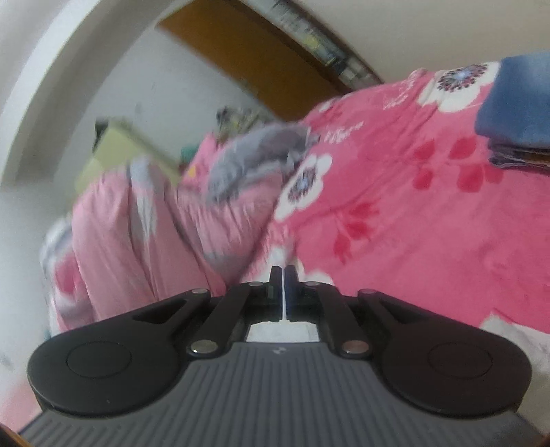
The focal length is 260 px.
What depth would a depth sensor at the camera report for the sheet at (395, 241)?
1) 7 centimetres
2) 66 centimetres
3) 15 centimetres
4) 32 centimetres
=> 4)
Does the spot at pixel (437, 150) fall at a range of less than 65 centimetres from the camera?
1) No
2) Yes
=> 2)
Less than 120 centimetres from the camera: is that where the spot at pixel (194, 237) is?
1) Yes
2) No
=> 1)
